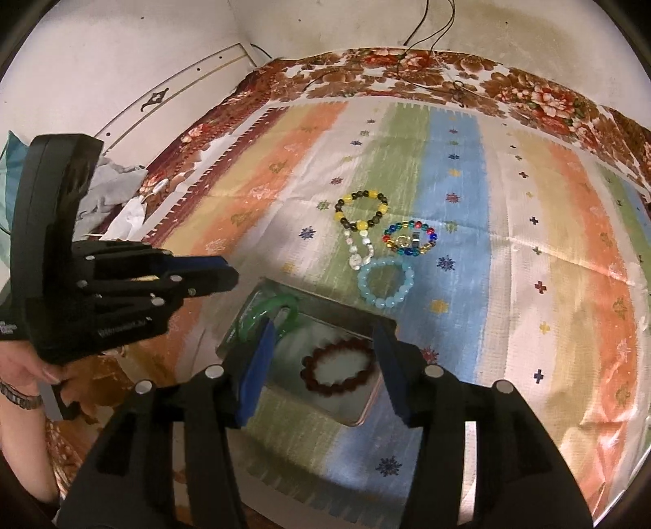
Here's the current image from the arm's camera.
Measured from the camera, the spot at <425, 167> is 38cm away.
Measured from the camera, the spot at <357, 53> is 76cm away.
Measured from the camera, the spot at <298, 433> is 21cm away.
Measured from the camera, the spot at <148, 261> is 15cm away.
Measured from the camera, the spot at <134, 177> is 57cm away.
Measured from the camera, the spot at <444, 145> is 41cm away.
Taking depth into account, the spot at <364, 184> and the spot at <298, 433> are 35cm apart.
